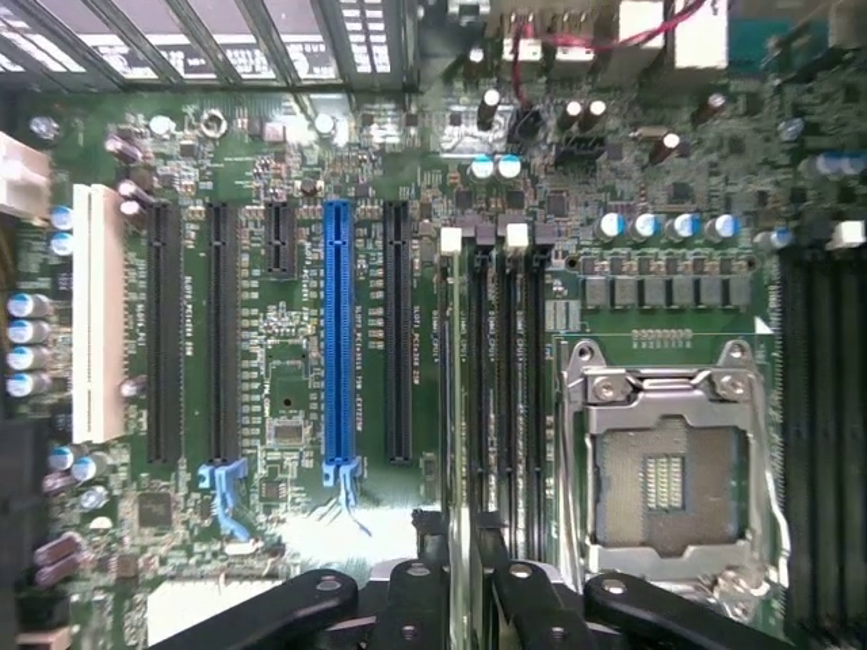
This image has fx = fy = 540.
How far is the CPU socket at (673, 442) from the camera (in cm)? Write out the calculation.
Real size ~ 7.6 cm
Edge pixels: (673, 367), (673, 581)
Apparent size = 581 - 367 = 214 px
Distance = focal length * real size / apparent size = 540 * 7.6 / 214 = 19.2 cm
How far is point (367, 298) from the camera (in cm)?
19.1
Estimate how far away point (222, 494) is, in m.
0.175
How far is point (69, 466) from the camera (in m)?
0.181
